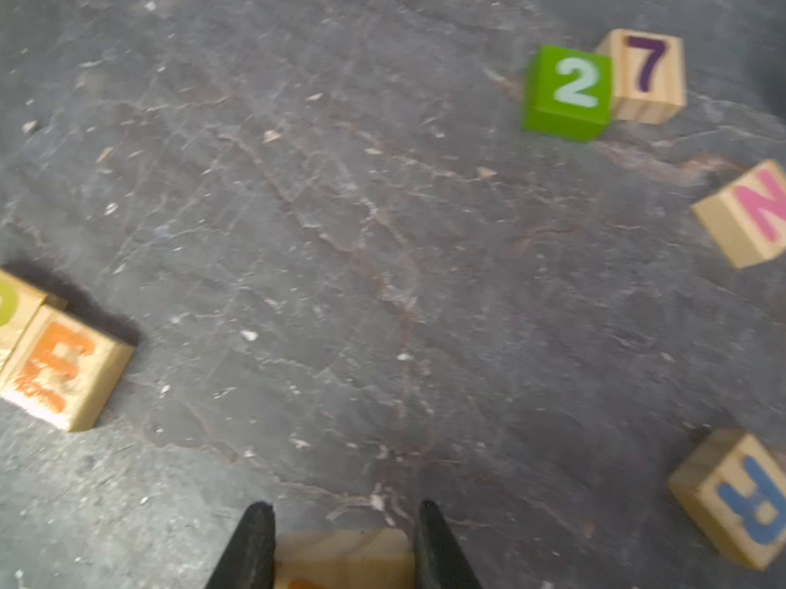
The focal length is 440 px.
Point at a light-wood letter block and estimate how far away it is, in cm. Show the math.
Position in the image: (729, 484)
Edge pixels: (703, 530), (779, 467)
Size in pixels = sqrt((779 - 703)^2 + (530 - 467)^2) = 99 px
Actual size ≈ 3.2 cm
Depth = focal length * actual size / size in pixels = 440 * 3.2 / 99 = 14.2 cm
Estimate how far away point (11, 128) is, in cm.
17.3
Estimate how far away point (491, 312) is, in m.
0.17
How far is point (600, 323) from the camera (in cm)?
17.1
